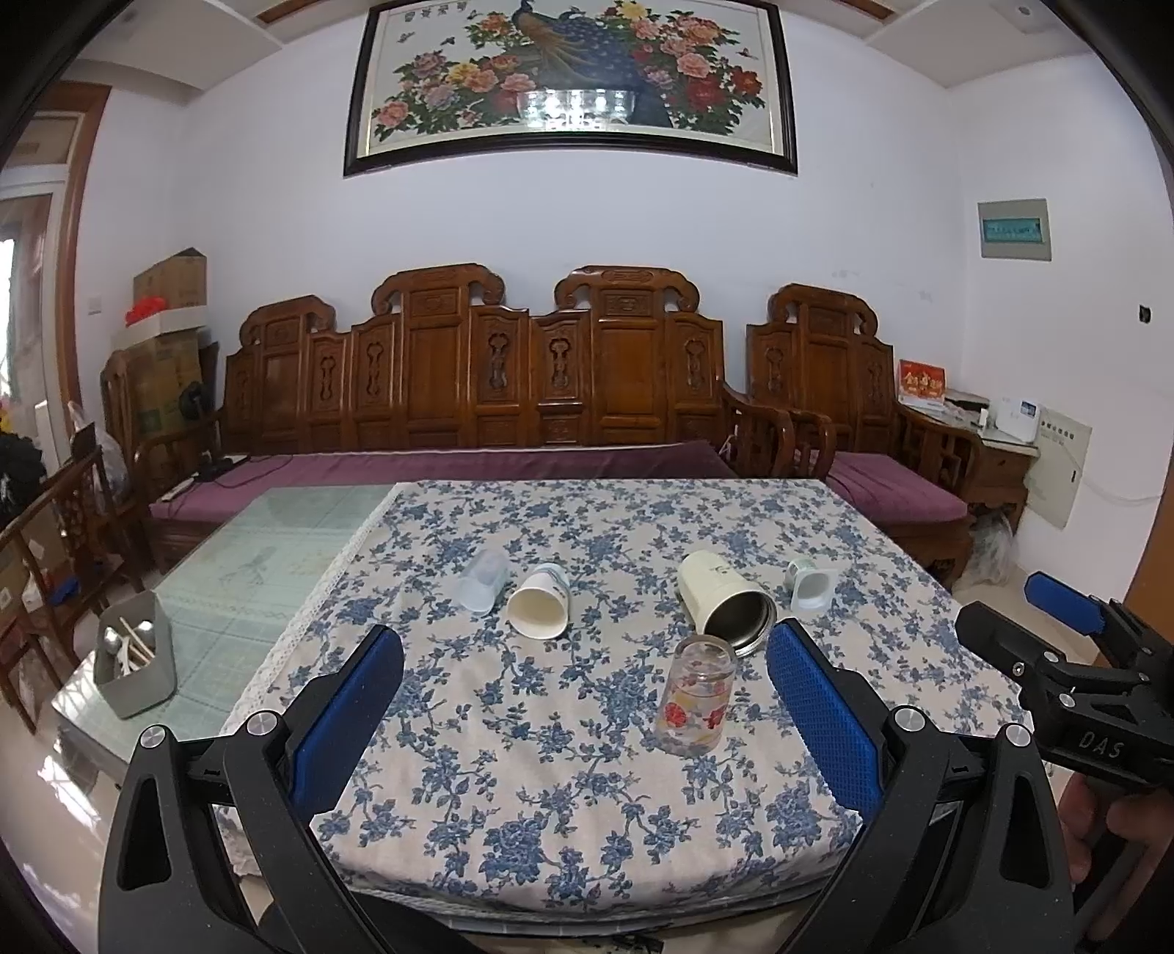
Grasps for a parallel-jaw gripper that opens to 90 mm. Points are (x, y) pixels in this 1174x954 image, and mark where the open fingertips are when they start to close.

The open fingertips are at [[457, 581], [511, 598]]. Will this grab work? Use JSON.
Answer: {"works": true}

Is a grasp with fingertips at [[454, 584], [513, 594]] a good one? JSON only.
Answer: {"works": true}

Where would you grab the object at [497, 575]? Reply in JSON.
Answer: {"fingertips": [[453, 593], [514, 575]]}

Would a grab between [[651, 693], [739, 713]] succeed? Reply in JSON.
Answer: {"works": false, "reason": "slips"}

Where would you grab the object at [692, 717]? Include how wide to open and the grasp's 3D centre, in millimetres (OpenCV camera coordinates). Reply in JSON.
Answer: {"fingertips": [[657, 675], [743, 691]], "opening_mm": 76, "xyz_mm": [97, 157, 353]}

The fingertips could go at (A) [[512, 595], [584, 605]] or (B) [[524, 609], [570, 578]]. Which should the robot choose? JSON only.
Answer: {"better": "A", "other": "finger_hits_object"}

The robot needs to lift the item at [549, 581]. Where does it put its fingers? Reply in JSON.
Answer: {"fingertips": [[503, 608], [572, 605]]}

